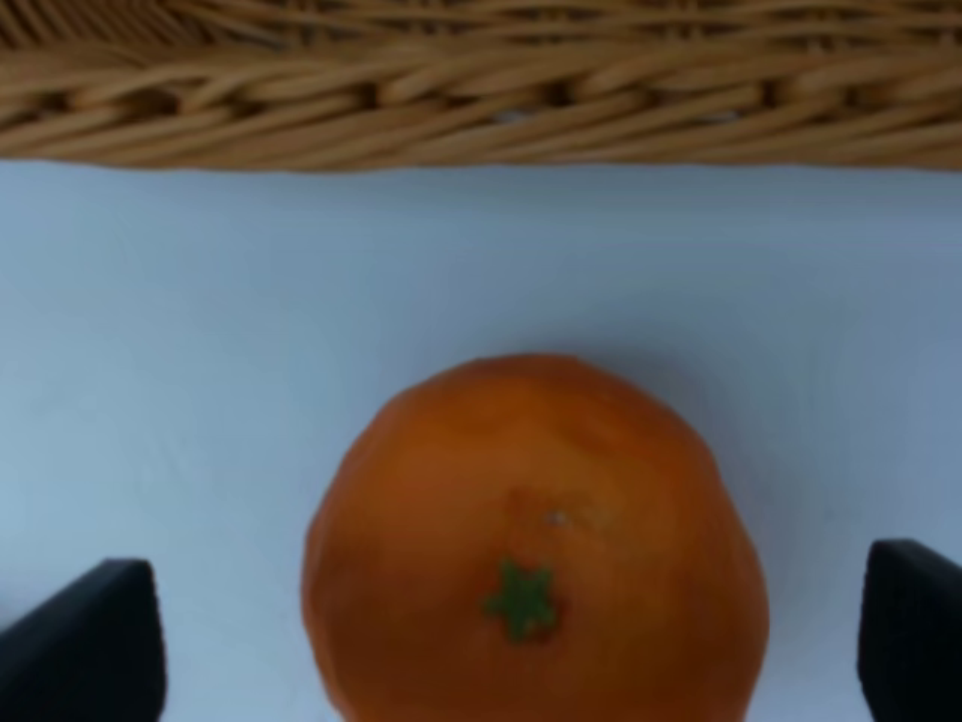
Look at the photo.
Pushing the wicker at pixel (145,83) over toward the fruit at pixel (532,552): right or left, camera view? -> Right.
If this photo were flipped left-to-right, would the wicker at pixel (145,83) be to the right or left of the fruit at pixel (532,552)? -> Right.
If you pan a magnifier downward starting at the photo's top edge, which of the fruit at pixel (532,552) or the wicker at pixel (145,83) does it pass over first? -> The wicker.
